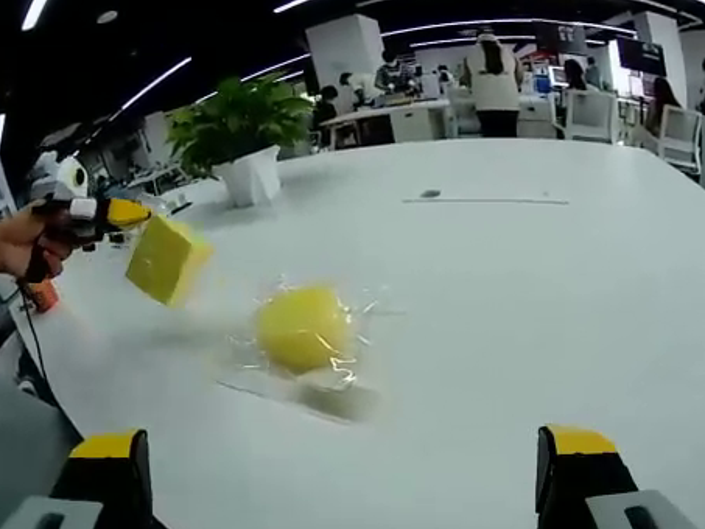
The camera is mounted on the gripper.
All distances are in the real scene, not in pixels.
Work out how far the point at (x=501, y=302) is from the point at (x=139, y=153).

271.0 inches

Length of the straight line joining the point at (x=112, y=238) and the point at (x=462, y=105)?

120.0 inches

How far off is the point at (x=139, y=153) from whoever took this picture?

203.6 inches

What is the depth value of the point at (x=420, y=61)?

229.0 inches

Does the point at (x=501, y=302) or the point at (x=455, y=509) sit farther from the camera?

the point at (x=501, y=302)

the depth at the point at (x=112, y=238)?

36.3 inches

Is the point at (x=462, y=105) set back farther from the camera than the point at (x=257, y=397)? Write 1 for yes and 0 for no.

1

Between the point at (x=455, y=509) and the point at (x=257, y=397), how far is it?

7.1 inches

